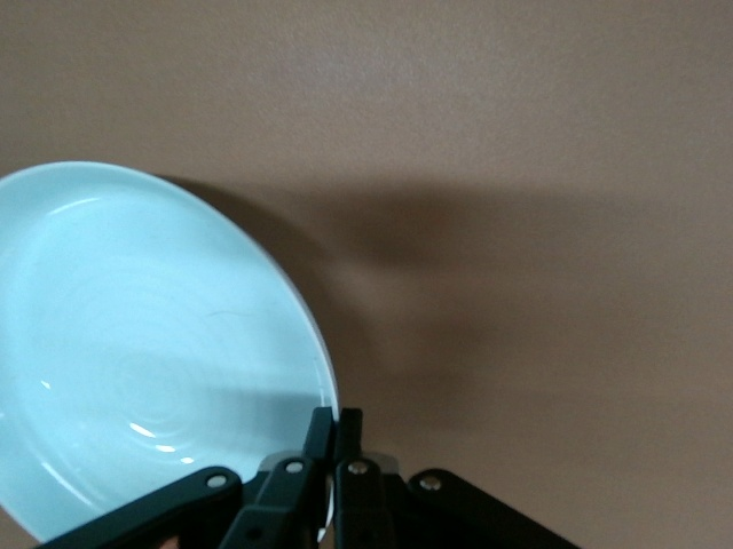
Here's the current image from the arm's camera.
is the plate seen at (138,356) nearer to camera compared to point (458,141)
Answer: no
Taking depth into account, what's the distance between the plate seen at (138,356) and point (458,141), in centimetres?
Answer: roughly 15.7 centimetres
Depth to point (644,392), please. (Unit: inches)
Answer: Roughly 7.0 inches.
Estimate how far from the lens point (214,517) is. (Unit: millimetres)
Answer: Roughly 103 millimetres.
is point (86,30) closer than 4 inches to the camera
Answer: no
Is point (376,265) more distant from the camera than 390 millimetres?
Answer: no
